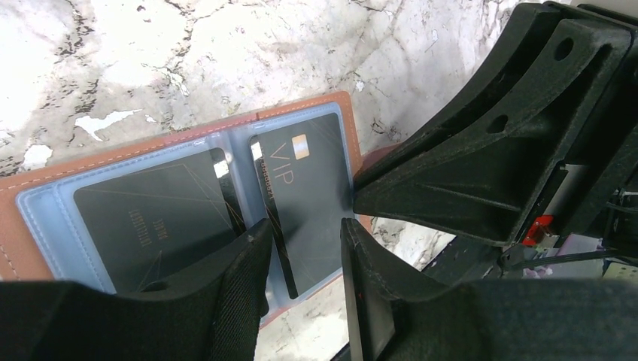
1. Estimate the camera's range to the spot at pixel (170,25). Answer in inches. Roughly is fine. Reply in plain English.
The spot at pixel (170,25) sits about 5 inches away.
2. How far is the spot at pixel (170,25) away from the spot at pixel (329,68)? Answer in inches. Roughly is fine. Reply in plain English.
Around 3 inches.
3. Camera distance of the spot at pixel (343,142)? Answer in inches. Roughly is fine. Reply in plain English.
Its depth is about 7 inches.
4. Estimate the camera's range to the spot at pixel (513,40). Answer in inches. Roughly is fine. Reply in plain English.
Approximately 6 inches.
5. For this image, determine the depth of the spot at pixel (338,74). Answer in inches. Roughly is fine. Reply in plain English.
I'd estimate 7 inches.
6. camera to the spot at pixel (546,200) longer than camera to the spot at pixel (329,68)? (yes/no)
No
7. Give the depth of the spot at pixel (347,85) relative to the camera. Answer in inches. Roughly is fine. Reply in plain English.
That's 7 inches.
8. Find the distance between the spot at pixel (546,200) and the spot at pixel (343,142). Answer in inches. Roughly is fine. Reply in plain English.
It comes to 4 inches.
